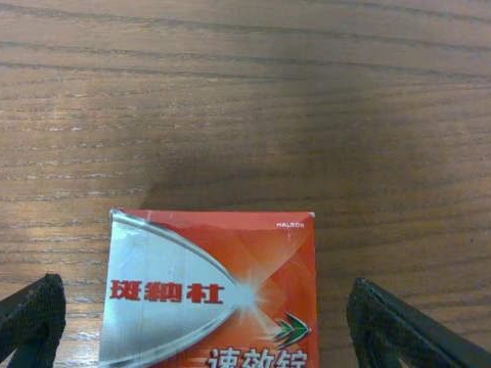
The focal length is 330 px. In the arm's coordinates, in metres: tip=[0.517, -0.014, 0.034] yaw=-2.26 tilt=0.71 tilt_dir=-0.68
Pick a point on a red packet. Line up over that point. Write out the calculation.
Red packet: pixel (212, 300)
Where the gripper would land: (205, 302)
Error right in the picture ≈ 0.002 m
Error up in the picture ≈ 0.001 m
Picture right, in the arm's axes = (cos(yaw), sin(yaw)) = (cos(-2.26), sin(-2.26)) = (-0.636, -0.772)
Picture up, in the arm's axes = (-sin(yaw), cos(yaw)) = (0.772, -0.636)
Move = error right · picture right + error up · picture up = 0.002 · (-0.636, -0.772) + 0.001 · (0.772, -0.636) = (-0.001, -0.002) m
Target = tip + move = (0.517, -0.014) + (-0.001, -0.002) = (0.516, -0.016) m
Length of the move = √((-0.001)² + (-0.002)²) = 0.002 m
Lined up before the move (within 0.02 m)? 0.002 < 0.02, so yes
